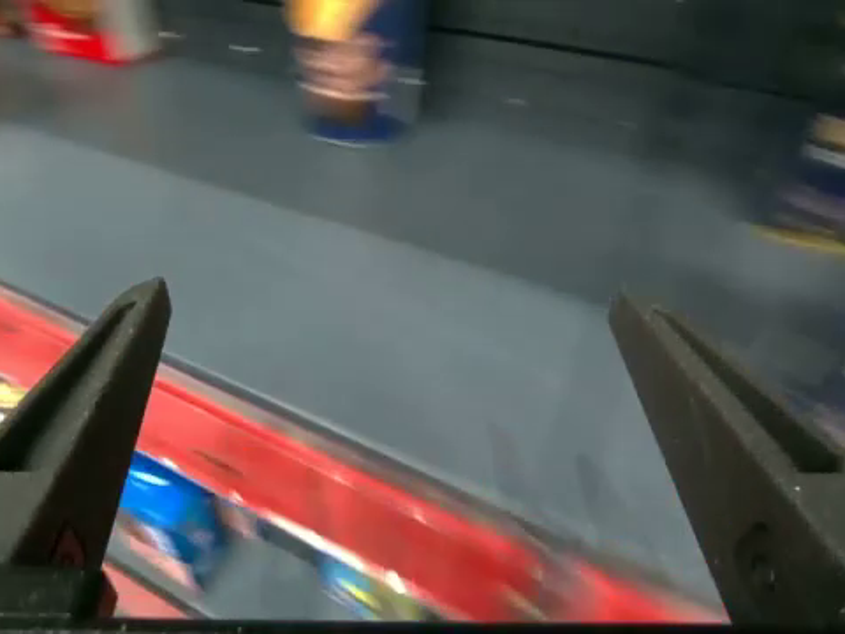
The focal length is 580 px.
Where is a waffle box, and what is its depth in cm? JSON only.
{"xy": [95, 29], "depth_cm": 50.4}
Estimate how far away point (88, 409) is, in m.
0.087
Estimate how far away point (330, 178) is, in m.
0.396
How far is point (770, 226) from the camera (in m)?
0.348
